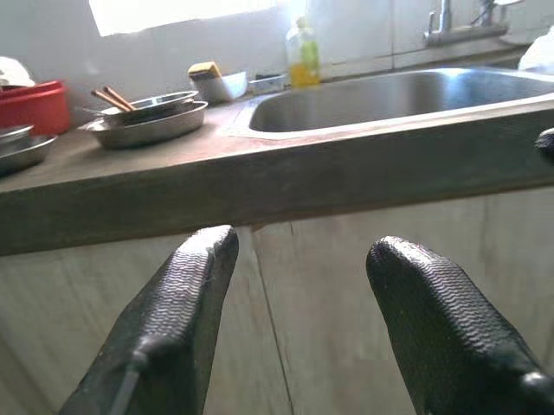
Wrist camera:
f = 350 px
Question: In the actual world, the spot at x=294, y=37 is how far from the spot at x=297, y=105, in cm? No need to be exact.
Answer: 15

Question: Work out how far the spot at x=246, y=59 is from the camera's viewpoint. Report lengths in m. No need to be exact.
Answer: 0.87

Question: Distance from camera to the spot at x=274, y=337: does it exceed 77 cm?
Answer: nope

